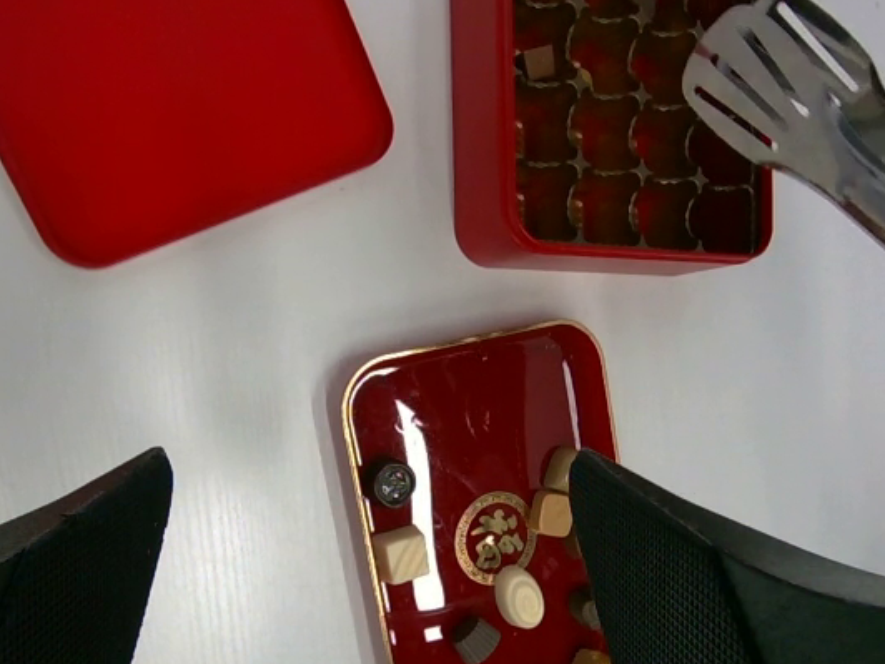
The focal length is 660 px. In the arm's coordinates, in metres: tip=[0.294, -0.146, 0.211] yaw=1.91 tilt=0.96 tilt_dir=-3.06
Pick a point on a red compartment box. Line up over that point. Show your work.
Red compartment box: pixel (481, 153)
Going straight down, the gripper lands at: (236, 437)
Gap right in the image: about 0.118 m
Gap up in the image: about 0.149 m
Image right, in the arm's axes = (cos(yaw), sin(yaw)) = (cos(1.91), sin(1.91)) = (-0.333, 0.943)
Image up, in the arm's axes = (-sin(yaw), cos(yaw)) = (-0.943, -0.333)
Move = gap right * image right + gap up * image up = 0.118 * (-0.333, 0.943) + 0.149 * (-0.943, -0.333) = (-0.180, 0.062) m
Target = tip + move = (0.294, -0.146) + (-0.180, 0.062) = (0.114, -0.084) m
Length of the move = sqrt((-0.180)^2 + 0.062^2) = 0.190 m
Lined up before the move (within 0.02 m)? 0.190 >= 0.02, so no
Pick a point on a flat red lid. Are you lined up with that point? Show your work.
Flat red lid: pixel (152, 104)
Going straight down, the gripper lands at: (236, 437)
Gap right in the image: about -0.044 m
Gap up in the image: about 0.161 m
Image right, in the arm's axes = (cos(yaw), sin(yaw)) = (cos(1.91), sin(1.91)) = (-0.333, 0.943)
Image up, in the arm's axes = (-sin(yaw), cos(yaw)) = (-0.943, -0.333)
Move = gap right * image right + gap up * image up = -0.044 * (-0.333, 0.943) + 0.161 * (-0.943, -0.333) = (-0.137, -0.095) m
Target = tip + move = (0.294, -0.146) + (-0.137, -0.095) = (0.157, -0.241) m
Length of the move = sqrt((-0.137)^2 + (-0.095)^2) = 0.167 m
Lined up (within 0.02 m)? 0.167 >= 0.02, so no
